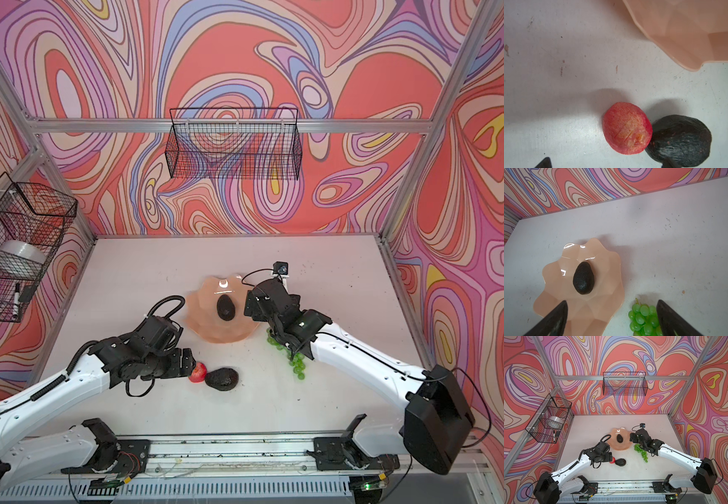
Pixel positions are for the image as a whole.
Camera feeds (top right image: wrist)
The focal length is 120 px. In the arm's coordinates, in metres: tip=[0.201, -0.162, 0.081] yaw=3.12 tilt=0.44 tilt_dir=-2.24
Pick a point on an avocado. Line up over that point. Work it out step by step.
Avocado: at (681, 141)
Where the gripper would land: (588, 129)
Offset right in the image ~ 0.102 m
Offset up in the image ~ -0.007 m
Image right, in the arm's axes = (cos(yaw), sin(yaw)) = (cos(3.12), sin(3.12)) = (-1.000, 0.022)
Image up, in the arm's axes = (-sin(yaw), cos(yaw)) = (-0.022, -1.000)
Move = offset right * image right + offset up * image up = 0.102 * (-1.000, 0.022) + (-0.007) * (-0.022, -1.000) = (-0.102, 0.009) m
New position = tip + move = (0.201, -0.162) + (-0.102, 0.009) = (0.099, -0.153) m
Length of the move = sqrt((-0.102)**2 + 0.009**2) = 0.102 m
Lined up before the move (within 0.02 m)? 0.102 >= 0.02, so no
